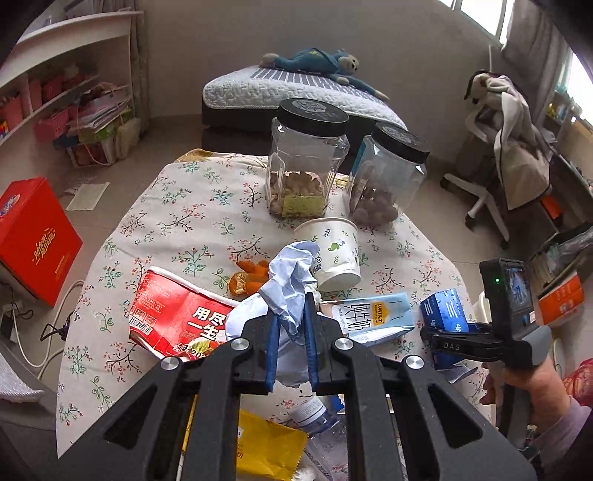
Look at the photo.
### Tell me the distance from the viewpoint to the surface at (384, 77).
84.8 centimetres.

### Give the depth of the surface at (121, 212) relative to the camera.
The surface at (121, 212) sits about 63.2 centimetres away.

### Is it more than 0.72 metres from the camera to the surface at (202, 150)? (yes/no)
no

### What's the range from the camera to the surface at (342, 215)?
It's roughly 37.7 centimetres from the lens.

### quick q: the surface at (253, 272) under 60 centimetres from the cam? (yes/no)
yes

